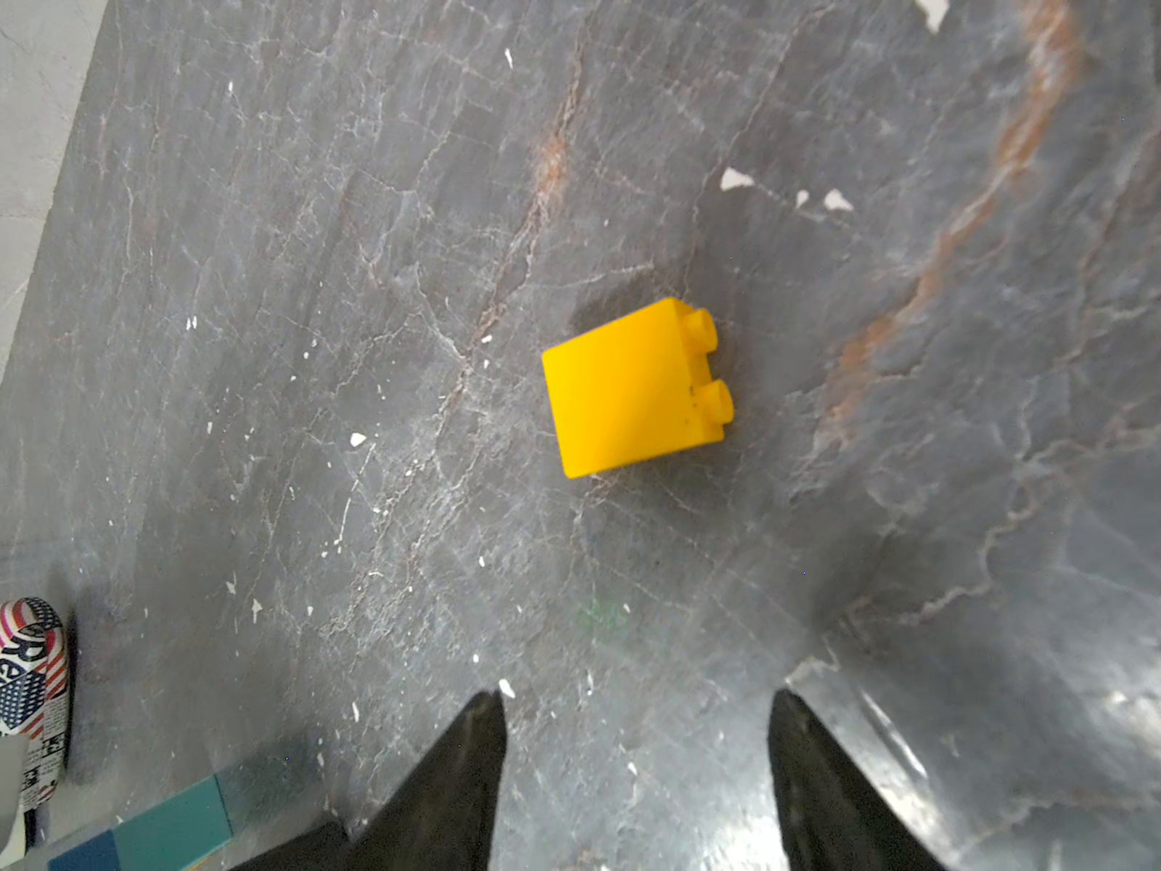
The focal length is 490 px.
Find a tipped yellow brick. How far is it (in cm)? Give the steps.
Location: (634, 389)
Endpoints: (551, 407), (709, 365)
Size in pixels = sqrt((709 - 551)^2 + (407 - 365)^2) = 163 px
Physical size: about 4.1 cm
Distance from the camera = focal length * physical size / size in pixels = 490 * 4.1 / 163 = 12.3 cm
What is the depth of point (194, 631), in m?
0.262
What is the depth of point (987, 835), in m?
0.097
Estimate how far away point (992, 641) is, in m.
0.095
